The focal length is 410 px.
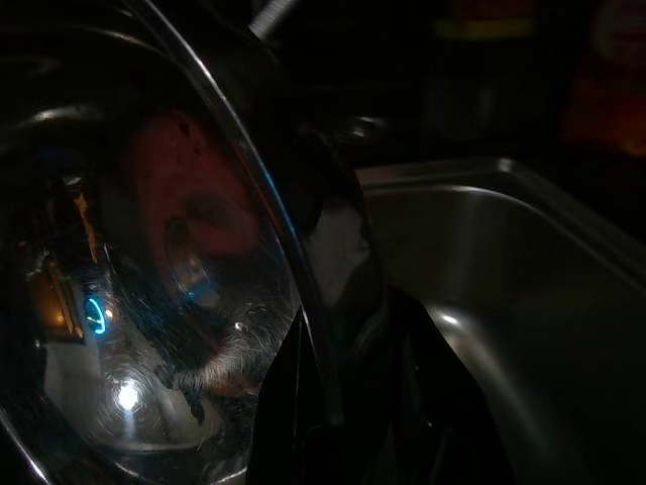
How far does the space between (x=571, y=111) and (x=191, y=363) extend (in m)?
0.467

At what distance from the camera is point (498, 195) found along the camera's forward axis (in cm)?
43.0

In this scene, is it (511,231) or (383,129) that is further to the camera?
(383,129)

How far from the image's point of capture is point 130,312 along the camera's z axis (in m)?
0.146

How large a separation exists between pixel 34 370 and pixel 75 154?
9.0 centimetres

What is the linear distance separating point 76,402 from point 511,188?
1.381ft

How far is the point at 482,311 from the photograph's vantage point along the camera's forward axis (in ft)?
1.553

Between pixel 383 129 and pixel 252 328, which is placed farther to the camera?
pixel 383 129

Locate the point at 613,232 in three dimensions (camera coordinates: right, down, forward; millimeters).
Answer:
(241, -4, 340)

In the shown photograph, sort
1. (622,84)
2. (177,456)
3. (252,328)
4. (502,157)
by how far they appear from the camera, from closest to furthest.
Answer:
(252,328) < (177,456) < (622,84) < (502,157)

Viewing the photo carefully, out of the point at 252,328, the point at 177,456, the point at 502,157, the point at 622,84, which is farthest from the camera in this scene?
the point at 502,157

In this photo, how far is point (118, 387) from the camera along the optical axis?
0.500 feet

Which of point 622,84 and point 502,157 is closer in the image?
point 622,84

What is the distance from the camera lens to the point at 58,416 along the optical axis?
0.158 meters

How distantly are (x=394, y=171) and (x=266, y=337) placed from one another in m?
0.369

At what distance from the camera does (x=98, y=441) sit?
0.156 m

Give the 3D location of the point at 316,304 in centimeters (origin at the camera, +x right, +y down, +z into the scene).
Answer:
(-0.1, 1.0, 6.1)

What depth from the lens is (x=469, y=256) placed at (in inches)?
18.05

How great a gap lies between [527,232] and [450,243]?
84 mm

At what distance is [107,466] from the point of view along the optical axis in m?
0.154

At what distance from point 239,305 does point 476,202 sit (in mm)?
373

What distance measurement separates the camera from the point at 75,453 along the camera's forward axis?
0.156m

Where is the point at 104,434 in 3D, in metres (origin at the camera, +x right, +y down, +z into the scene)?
(-0.084, 0.075, 0.155)
